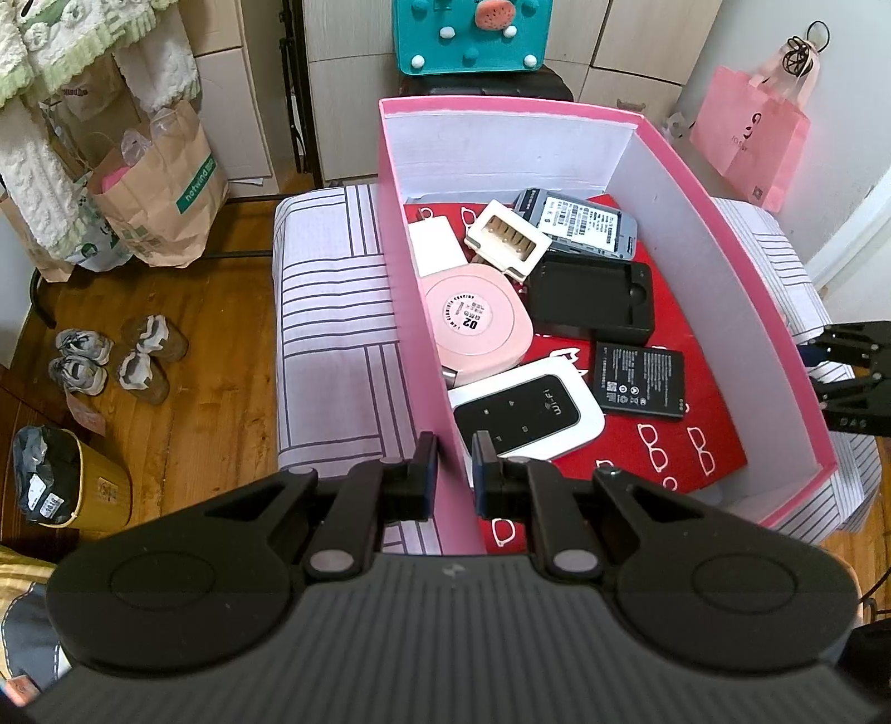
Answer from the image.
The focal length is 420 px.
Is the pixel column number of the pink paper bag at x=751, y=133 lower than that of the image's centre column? no
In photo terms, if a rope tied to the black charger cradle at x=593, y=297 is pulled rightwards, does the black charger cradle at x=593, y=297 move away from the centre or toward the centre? away from the centre
